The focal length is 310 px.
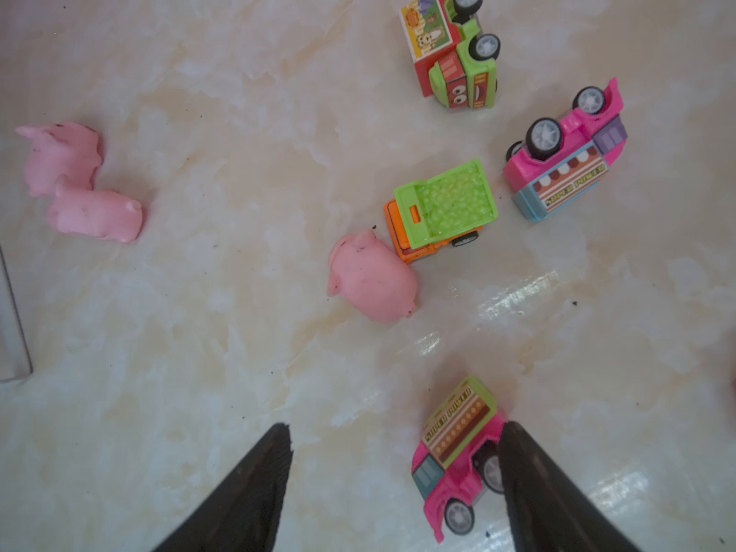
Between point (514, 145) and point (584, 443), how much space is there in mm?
129

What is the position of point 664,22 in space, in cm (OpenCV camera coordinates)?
(14.0, -11.2, 12.8)

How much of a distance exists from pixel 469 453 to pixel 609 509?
67 mm

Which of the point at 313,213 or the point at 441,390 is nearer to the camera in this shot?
the point at 441,390

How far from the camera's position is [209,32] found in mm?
205

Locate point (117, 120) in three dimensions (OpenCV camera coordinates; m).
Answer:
(-0.169, -0.100, 0.222)

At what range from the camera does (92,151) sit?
214 mm

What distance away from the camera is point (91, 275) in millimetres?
216

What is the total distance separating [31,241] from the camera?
23.4cm

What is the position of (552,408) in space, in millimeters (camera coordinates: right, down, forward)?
(82, 55, 132)

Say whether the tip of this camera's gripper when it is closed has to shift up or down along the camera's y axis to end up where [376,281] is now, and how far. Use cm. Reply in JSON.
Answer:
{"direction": "up", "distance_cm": 4.4}

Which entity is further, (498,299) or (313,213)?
(313,213)

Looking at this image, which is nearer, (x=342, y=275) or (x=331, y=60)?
(x=342, y=275)

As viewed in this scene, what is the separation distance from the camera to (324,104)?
177 mm

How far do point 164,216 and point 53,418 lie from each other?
0.136 meters

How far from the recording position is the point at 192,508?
180mm

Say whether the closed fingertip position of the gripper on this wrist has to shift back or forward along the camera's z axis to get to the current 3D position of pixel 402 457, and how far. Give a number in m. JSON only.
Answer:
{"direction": "forward", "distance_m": 0.053}

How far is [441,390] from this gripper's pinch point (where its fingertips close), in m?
0.058

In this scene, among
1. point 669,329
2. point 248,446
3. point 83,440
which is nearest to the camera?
point 669,329

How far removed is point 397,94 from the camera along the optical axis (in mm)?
165

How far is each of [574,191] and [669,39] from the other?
3.72 inches

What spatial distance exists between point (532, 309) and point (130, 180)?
25.4cm

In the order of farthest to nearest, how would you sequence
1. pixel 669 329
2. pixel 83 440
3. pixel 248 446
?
pixel 83 440 → pixel 248 446 → pixel 669 329

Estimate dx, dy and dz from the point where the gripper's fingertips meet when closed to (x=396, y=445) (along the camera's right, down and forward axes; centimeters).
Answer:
(0.7, 2.9, 5.5)

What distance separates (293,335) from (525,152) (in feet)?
0.455

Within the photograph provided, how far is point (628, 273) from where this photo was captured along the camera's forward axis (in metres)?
0.127

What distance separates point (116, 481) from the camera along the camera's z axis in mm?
195
